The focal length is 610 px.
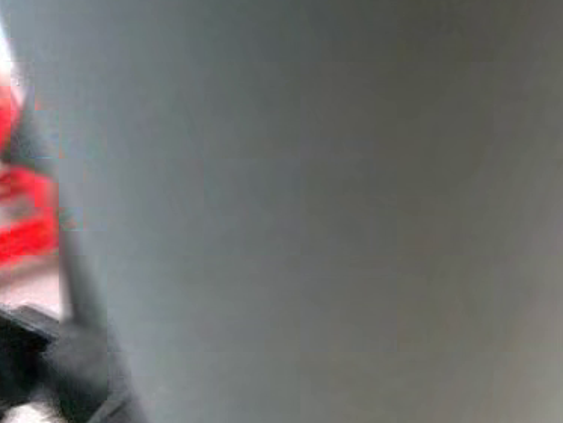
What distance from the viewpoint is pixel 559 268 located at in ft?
0.155

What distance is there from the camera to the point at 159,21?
0.131 feet

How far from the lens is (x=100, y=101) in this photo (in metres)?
0.044

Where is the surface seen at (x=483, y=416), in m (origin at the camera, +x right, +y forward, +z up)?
(0.018, 0.053, -0.018)

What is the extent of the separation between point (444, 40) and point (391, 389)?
2.8 cm

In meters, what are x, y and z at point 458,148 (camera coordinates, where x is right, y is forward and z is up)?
(0.013, 0.044, 0.004)

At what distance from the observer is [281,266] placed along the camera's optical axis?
0.049 meters

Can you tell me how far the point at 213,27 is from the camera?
0.042 meters

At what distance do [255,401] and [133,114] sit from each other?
2.7cm

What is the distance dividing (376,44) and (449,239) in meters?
0.015

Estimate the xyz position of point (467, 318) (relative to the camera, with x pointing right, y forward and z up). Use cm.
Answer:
(1.5, 4.8, -0.8)

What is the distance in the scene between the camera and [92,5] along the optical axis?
1.61 inches

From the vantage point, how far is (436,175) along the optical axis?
1.75 inches

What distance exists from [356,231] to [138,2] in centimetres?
2.2

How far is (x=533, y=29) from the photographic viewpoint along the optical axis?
0.141ft

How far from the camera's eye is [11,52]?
0.050 metres

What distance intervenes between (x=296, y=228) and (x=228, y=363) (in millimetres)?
14
